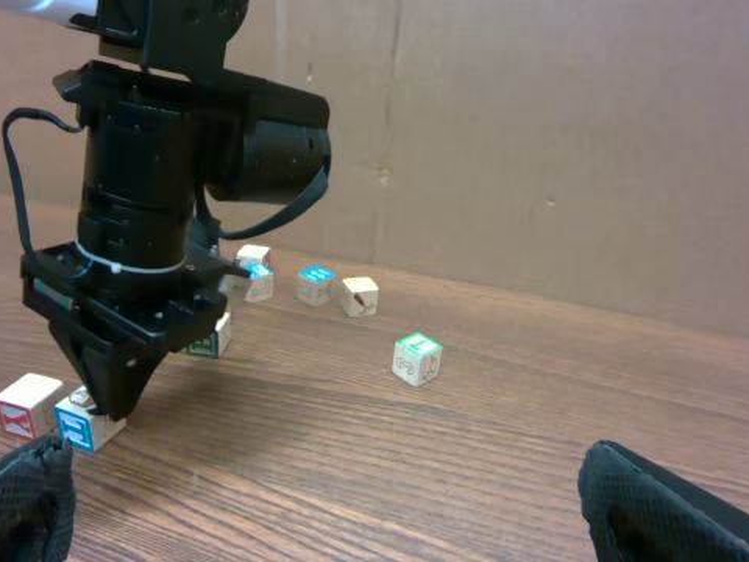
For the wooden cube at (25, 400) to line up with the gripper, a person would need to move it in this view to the right.
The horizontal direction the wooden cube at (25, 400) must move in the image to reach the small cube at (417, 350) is right.
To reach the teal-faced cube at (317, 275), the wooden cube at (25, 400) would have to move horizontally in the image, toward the right.
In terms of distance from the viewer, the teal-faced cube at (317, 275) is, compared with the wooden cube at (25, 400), farther.
